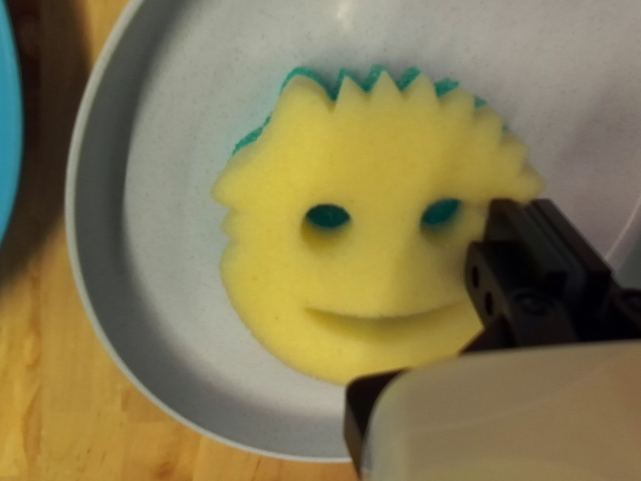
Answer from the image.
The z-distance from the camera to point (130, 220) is 0.181 m.
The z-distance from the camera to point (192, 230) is 0.189 m.
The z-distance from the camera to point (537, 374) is 0.075 m.
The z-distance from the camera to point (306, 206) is 0.147 m.
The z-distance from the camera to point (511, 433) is 0.067 m.
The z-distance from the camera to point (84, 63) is 0.156 m.
